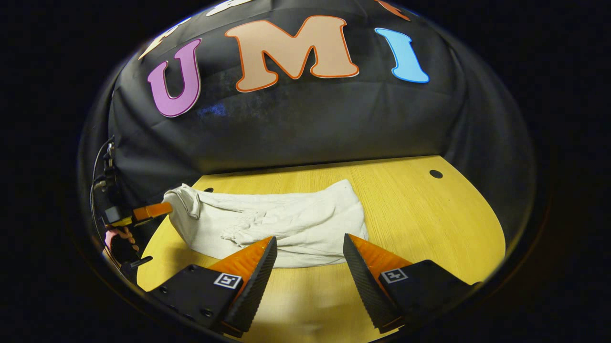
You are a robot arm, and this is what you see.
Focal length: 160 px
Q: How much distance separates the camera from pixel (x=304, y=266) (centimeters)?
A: 24.2 cm
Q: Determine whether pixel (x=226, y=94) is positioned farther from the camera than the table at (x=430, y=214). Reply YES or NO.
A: YES
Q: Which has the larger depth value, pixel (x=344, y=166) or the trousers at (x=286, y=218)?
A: Pixel (x=344, y=166)
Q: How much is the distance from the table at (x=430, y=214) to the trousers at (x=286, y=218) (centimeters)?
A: 36.0 cm
